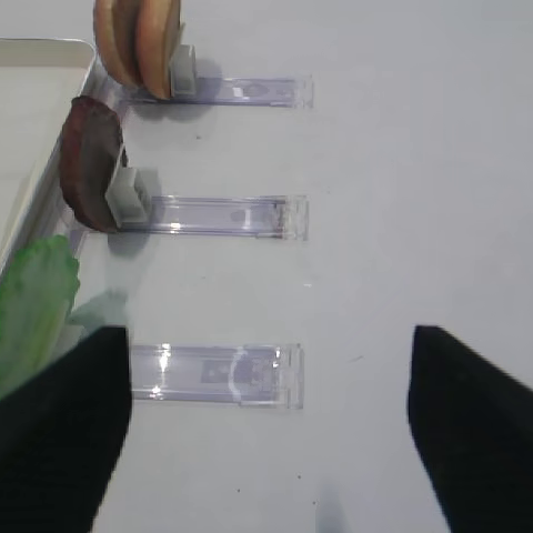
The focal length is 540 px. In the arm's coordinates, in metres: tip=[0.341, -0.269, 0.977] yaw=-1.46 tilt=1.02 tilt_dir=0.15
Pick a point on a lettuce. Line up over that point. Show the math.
Lettuce: at (29, 317)
Going straight down, the gripper lands at: (284, 528)
Offset right in the image ≈ -0.125 m
Offset up in the image ≈ 0.082 m
Image right, in the arm's axes = (cos(yaw), sin(yaw)) = (cos(-1.46), sin(-1.46)) = (0.111, -0.994)
Image up, in the arm's axes = (-sin(yaw), cos(yaw)) = (0.994, 0.111)
Move = offset right * image right + offset up * image up = -0.125 * (0.111, -0.994) + 0.082 * (0.994, 0.111) = (0.068, 0.133) m
Target = tip + move = (0.341, -0.269) + (0.068, 0.133) = (0.409, -0.136) m
Length of the move = sqrt(0.068^2 + 0.133^2) = 0.149 m
Lined up before moving (within 0.02 m)? 0.149 >= 0.02, so no
